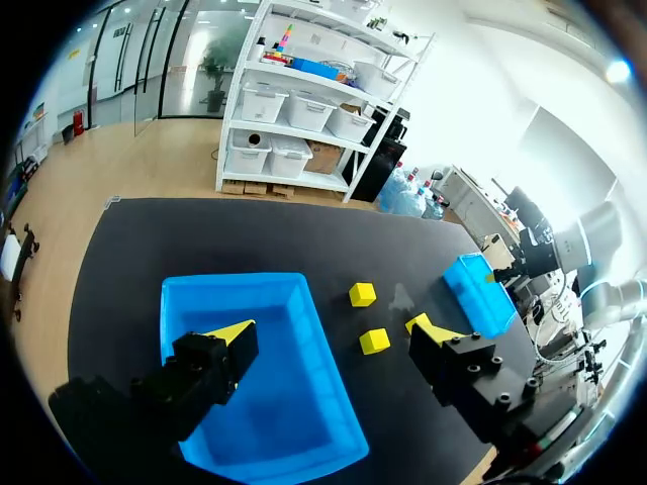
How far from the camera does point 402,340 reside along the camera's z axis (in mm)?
329

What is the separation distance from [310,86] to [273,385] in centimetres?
184.2

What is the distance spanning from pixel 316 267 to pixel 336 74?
4.230 ft

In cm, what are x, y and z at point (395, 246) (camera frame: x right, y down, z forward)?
(15.1, -0.2, 50.0)

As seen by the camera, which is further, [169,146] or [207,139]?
[207,139]

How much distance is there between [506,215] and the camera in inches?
79.69

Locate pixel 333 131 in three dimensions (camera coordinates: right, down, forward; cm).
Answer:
(-0.2, -84.9, 140.9)

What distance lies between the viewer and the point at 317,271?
359mm

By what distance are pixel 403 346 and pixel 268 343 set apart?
22.2cm

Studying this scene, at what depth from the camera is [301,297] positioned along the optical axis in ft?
0.798

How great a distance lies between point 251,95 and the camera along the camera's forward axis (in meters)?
0.959

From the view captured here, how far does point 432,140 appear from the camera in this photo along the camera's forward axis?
7.805 ft

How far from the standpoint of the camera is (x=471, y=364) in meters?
0.062

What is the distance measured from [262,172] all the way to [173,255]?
4.409 feet

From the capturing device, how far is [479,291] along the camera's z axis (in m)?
0.401

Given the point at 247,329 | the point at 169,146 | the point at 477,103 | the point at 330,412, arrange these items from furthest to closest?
1. the point at 477,103
2. the point at 169,146
3. the point at 330,412
4. the point at 247,329

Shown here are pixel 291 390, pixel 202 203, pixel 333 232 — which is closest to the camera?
pixel 291 390

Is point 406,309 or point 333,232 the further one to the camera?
point 333,232

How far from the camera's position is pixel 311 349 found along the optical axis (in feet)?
0.744

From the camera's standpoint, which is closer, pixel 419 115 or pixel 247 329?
pixel 247 329

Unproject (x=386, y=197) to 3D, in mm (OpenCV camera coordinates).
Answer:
(506, -470, 1947)

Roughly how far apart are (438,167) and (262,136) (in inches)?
99.71

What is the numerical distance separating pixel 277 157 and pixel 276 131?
8.04 inches
